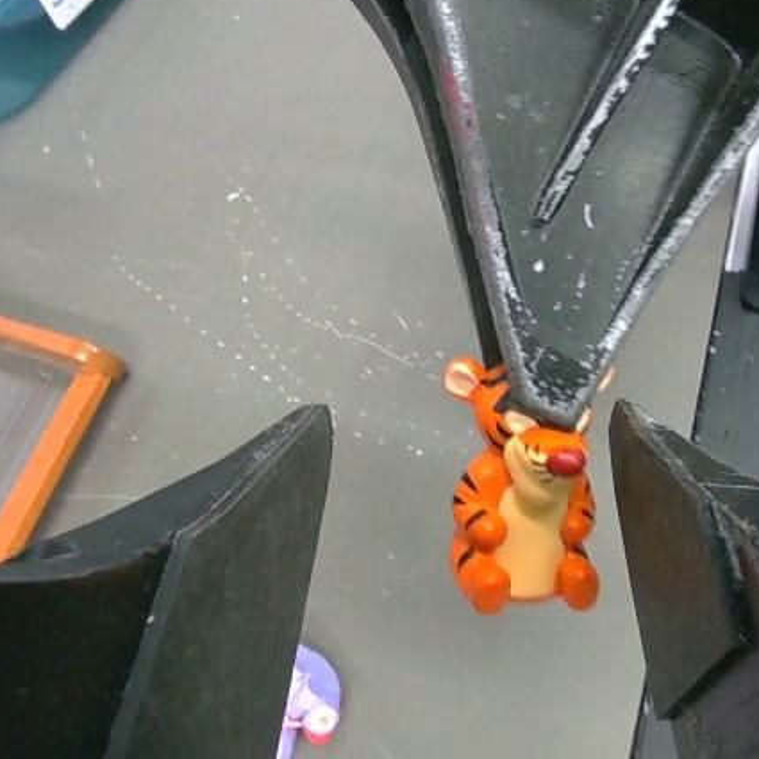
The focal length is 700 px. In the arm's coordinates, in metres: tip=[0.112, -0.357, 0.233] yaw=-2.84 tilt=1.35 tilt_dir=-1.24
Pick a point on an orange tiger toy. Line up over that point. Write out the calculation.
Orange tiger toy: pixel (522, 499)
Where the gripper would land: (533, 572)
Gap right in the picture ≈ 0.012 m
Gap up in the picture ≈ -0.019 m (measured in the arm's xy plane; from this camera angle, the point appears above the landing spot)
Picture right, in the arm's axes = (cos(yaw), sin(yaw)) = (cos(-2.84), sin(-2.84)) = (-0.955, -0.297)
Picture up, in the arm's axes = (-sin(yaw), cos(yaw)) = (0.297, -0.955)
Move = gap right × picture right + gap up × picture up = 0.012 × (-0.955, -0.297) + (-0.019) × (0.297, -0.955) = (-0.017, 0.015) m
New position = tip + move = (0.112, -0.357) + (-0.017, 0.015) = (0.095, -0.342) m
Distance to move = √((-0.017)² + 0.015²) = 0.023 m
Lined up already (within 0.02 m)? 0.023 ≥ 0.02, so no
